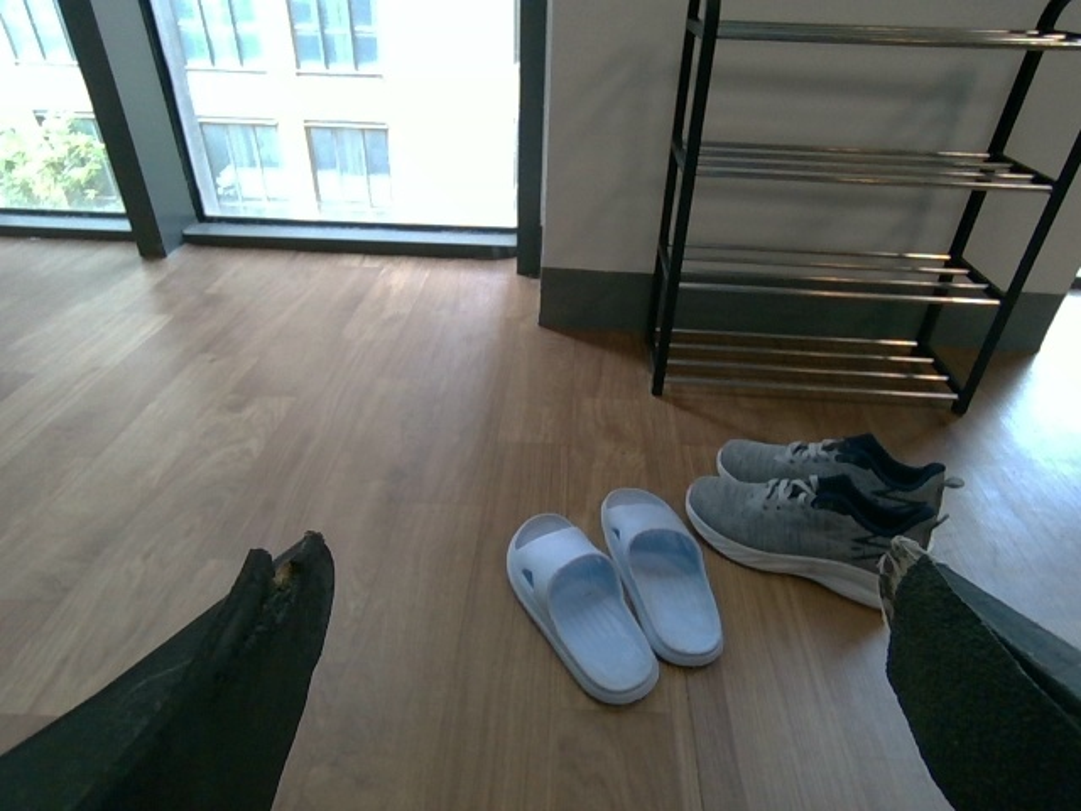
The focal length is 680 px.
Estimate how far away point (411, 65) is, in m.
1.696
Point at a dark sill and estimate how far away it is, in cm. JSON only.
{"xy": [399, 240], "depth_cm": 165.3}
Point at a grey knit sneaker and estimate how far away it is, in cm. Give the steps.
Position in the image: (816, 531)
Endpoints: (790, 573), (821, 478)
Apparent span = sqrt((821 - 790)^2 + (573 - 478)^2) = 100 px
Real span ≈ 11.0 cm
Depth = focal length * real span / apparent span = 680 * 11.0 / 100 = 74.8 cm
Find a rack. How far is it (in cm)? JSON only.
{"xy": [906, 367], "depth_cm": 116.9}
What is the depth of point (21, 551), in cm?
77.0
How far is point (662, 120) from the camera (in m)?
1.099
